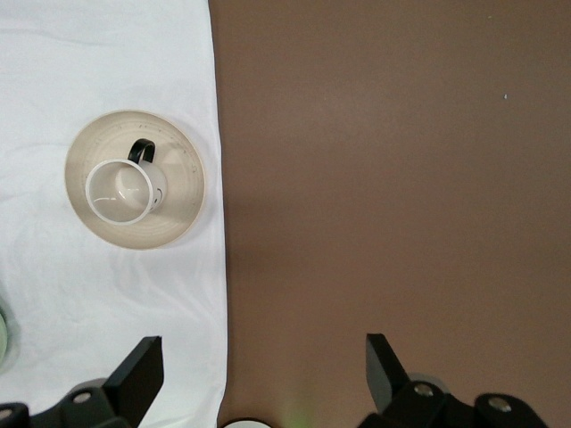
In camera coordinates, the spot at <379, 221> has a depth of 60.6cm.
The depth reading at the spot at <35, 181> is 58.0cm.
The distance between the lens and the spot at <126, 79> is 55.3cm.
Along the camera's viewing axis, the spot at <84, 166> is 56.6cm out.
